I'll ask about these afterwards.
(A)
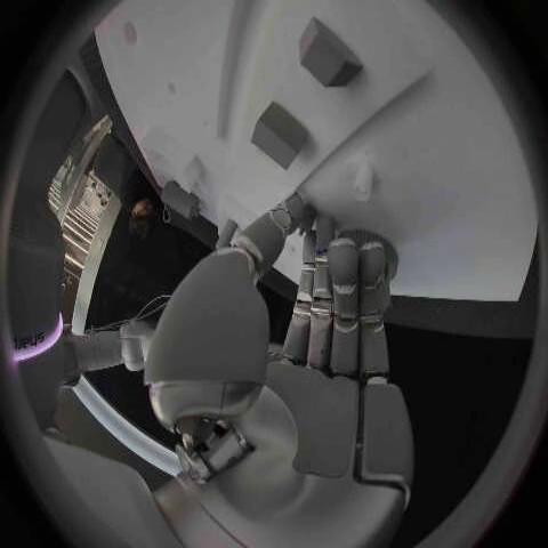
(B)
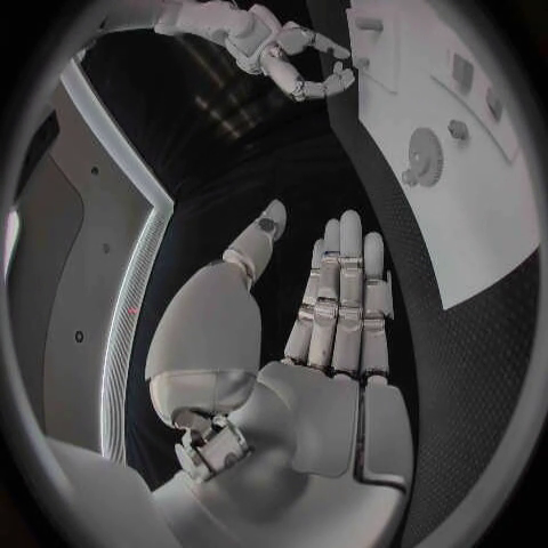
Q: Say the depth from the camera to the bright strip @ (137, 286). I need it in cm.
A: 117.5 cm.
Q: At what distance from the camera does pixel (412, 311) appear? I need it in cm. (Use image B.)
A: 22.3 cm.
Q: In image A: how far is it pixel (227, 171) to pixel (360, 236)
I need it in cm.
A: 12.6 cm.
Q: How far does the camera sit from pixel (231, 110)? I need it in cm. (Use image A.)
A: 7.6 cm.
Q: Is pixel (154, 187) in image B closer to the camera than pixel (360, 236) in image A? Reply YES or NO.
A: NO.
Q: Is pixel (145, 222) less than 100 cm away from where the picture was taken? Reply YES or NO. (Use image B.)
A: NO.
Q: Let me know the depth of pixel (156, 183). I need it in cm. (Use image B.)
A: 135.8 cm.
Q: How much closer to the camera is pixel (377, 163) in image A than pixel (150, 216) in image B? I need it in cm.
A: 125.8 cm.
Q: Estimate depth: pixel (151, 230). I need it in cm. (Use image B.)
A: 132.4 cm.
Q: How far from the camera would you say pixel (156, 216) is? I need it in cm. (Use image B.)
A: 138.5 cm.
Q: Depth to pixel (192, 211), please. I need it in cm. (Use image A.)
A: 22.7 cm.
